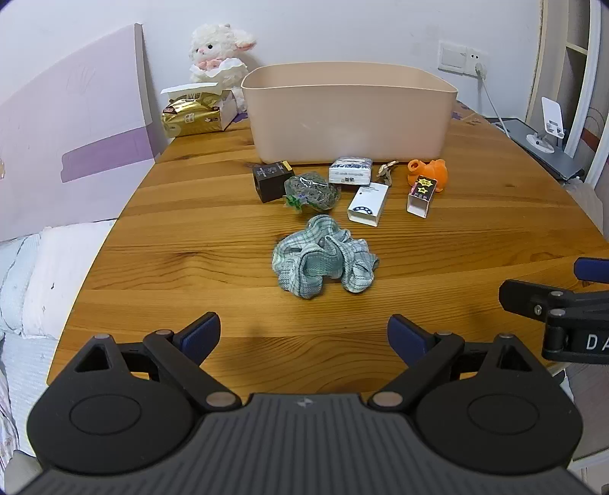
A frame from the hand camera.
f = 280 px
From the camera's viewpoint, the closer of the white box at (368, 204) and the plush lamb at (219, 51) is the white box.
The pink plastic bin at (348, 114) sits 31.9 centimeters from the camera.
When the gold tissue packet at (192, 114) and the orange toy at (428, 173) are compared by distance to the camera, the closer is the orange toy.
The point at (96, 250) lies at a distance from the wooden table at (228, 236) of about 63.1 centimeters.
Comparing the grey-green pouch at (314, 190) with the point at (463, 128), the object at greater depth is the point at (463, 128).
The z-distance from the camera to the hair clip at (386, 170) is 34.5 centimeters.
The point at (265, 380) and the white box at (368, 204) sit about 20.4 centimeters from each other.
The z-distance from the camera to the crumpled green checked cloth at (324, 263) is 21.7 centimeters.
